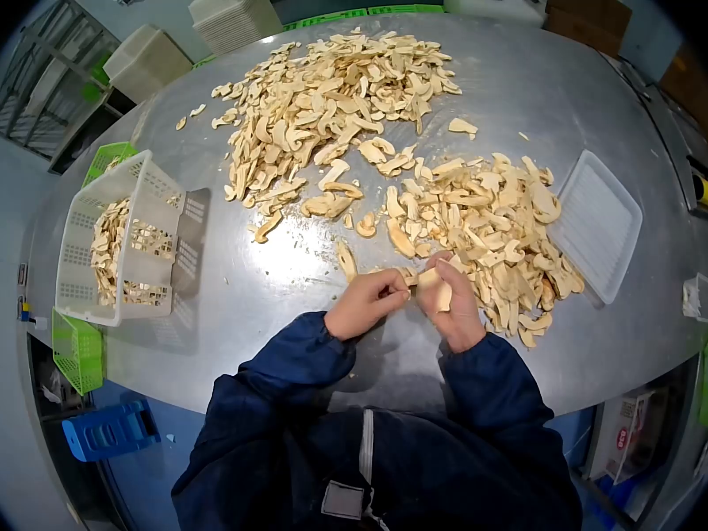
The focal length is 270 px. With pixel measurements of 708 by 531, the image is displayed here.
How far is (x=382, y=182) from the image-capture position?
1.536 feet

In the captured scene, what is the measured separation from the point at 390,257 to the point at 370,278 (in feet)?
0.34

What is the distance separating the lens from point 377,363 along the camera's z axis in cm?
41.4

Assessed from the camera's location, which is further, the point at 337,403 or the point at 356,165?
the point at 356,165

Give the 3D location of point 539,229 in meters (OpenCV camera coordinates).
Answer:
(0.315, -0.065, 0.382)

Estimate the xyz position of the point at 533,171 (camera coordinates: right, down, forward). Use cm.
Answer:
(34.4, -18.6, 41.9)

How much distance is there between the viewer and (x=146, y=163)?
39.3cm

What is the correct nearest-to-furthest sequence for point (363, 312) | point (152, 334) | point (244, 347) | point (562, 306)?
point (363, 312), point (562, 306), point (244, 347), point (152, 334)

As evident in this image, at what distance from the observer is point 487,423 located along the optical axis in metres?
0.29

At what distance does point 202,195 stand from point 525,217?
660mm

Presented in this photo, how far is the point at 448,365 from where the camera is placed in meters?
0.36

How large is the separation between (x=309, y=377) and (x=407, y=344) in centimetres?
16.5

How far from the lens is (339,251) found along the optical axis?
45.1cm

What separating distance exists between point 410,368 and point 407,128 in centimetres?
44.0

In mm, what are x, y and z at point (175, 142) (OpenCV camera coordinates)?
(-513, -368, 608)

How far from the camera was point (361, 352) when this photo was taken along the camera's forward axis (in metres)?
0.42

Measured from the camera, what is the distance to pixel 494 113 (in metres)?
0.46

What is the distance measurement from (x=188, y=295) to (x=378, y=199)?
434 mm

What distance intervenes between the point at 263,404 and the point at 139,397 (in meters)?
1.90

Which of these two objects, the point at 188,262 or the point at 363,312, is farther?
the point at 188,262

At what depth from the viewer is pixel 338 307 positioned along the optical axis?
0.34 meters

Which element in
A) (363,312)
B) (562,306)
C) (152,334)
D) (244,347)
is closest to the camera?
(363,312)
